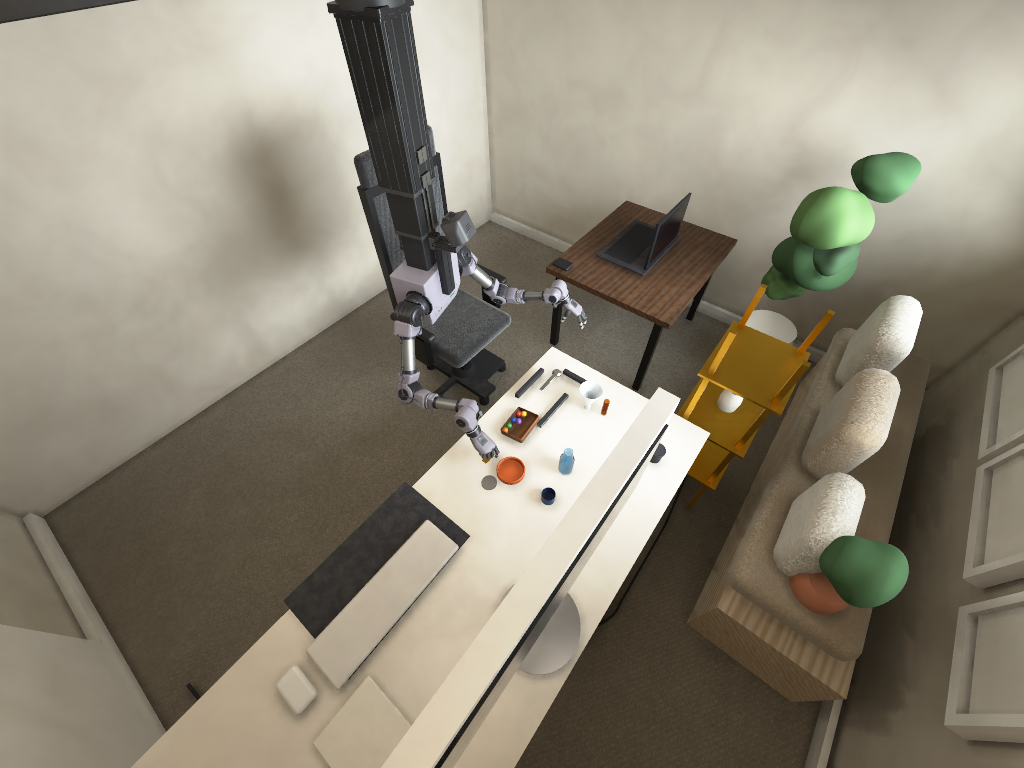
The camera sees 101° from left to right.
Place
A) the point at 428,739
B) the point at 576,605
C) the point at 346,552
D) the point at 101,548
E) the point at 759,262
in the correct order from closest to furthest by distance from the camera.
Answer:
the point at 428,739
the point at 576,605
the point at 346,552
the point at 101,548
the point at 759,262

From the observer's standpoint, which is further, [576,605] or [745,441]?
[745,441]

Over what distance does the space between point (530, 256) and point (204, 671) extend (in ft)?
12.177

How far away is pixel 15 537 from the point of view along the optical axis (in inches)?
87.93

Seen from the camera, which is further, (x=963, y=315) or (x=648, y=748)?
(x=963, y=315)

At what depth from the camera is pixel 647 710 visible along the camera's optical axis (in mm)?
1917

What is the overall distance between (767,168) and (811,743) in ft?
10.056

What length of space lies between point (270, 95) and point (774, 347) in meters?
2.962

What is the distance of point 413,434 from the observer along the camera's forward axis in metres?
2.834

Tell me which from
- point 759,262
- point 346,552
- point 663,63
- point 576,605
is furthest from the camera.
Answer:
point 759,262

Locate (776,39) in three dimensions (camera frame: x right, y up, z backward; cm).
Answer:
(142.8, 186.0, -226.9)

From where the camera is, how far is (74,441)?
2.440 metres

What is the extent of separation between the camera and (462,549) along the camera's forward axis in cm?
164.5

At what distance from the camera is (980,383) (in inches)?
91.57

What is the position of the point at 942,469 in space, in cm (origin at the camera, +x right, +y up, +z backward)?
(225.0, -44.7, -219.6)

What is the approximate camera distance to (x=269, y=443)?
280.0 centimetres

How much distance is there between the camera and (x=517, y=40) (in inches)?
123.90

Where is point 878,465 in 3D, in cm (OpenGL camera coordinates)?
(171.3, -38.1, -196.4)

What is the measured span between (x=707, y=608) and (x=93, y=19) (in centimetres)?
364.3

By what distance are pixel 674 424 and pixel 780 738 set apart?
1.439 meters

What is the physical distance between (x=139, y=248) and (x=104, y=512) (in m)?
1.582

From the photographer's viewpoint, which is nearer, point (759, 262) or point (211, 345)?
point (211, 345)

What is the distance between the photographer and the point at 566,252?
287.1 cm
